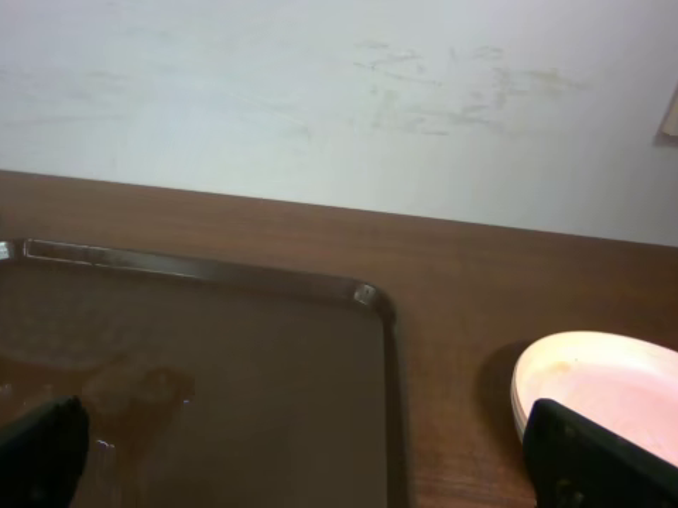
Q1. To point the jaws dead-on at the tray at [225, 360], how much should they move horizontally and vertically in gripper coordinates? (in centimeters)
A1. left 6.1 centimeters and down 14.7 centimeters

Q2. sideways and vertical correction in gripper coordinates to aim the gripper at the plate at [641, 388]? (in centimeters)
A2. right 25.0 centimeters and down 16.2 centimeters

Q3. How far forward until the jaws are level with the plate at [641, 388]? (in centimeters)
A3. approximately 19.5 centimeters

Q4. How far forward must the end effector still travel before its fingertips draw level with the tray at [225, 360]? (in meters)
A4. approximately 0.208 meters

